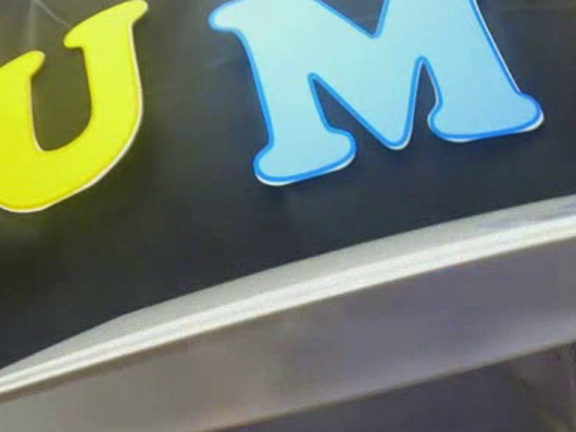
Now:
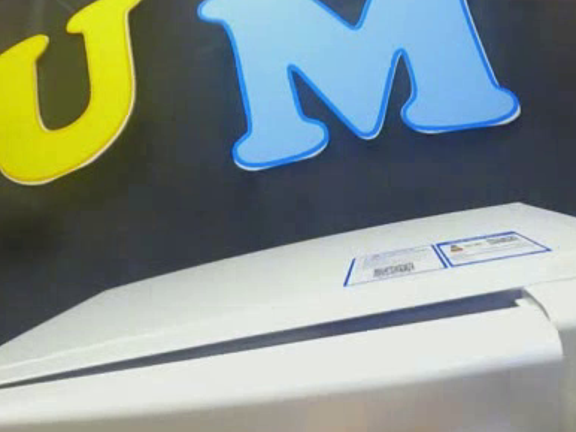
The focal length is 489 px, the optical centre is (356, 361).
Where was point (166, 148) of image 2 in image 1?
[177, 166]
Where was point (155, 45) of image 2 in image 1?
[162, 58]
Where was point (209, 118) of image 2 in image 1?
[225, 132]
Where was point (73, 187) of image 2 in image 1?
[74, 212]
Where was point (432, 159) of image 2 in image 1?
[456, 169]
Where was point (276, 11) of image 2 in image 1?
[293, 19]
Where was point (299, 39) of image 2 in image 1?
[318, 48]
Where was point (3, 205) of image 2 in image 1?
out of view
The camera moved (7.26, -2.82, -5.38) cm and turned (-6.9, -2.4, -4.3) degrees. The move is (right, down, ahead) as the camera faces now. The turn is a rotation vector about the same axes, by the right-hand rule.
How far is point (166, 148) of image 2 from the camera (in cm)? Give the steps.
Same point in image 1: (177, 166)
Lens distortion: too large to triangulate
Estimated depth ≈ 52.2 cm
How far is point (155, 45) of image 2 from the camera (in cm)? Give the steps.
Same point in image 1: (162, 58)
Lens distortion: too large to triangulate
Estimated depth ≈ 46.6 cm
